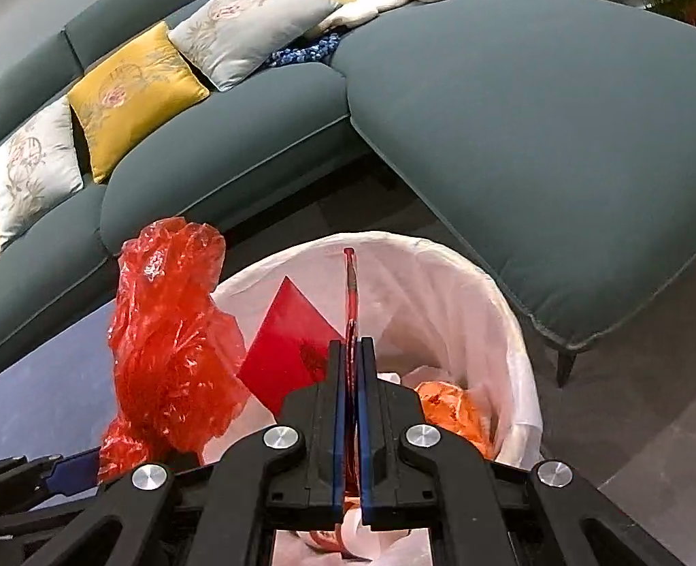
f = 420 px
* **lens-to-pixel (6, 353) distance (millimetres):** 927
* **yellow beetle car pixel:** Not visible
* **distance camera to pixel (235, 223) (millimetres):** 1013
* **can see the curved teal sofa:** Yes
